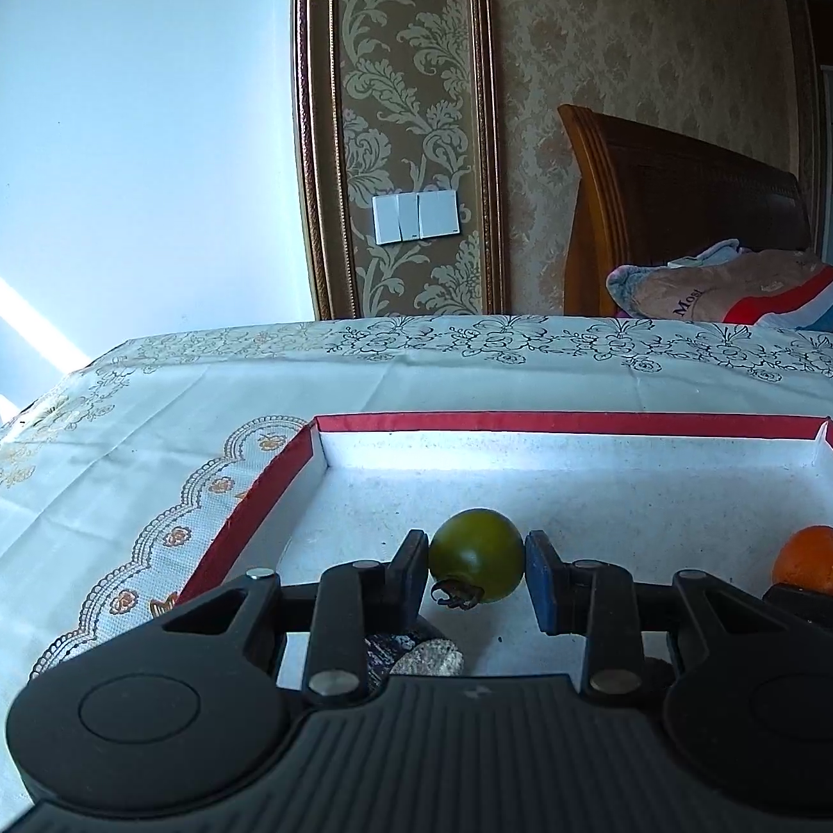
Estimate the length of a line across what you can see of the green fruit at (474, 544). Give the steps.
Physical span ≈ 3.0 cm
Edges: (470, 509), (481, 601)
Apparent span = √((481 − 470)² + (601 − 509)²) = 93 px
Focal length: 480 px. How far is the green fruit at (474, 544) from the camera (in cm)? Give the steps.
Distance from the camera = focal length × physical span / apparent span = 480 × 3.0 / 93 = 15.5 cm
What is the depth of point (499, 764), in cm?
4.5
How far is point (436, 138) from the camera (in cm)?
78.0
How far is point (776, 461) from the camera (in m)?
0.25
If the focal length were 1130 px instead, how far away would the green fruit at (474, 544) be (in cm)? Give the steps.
Distance from the camera = focal length × physical span / apparent span = 1130 × 3.0 / 93 = 36.5 cm
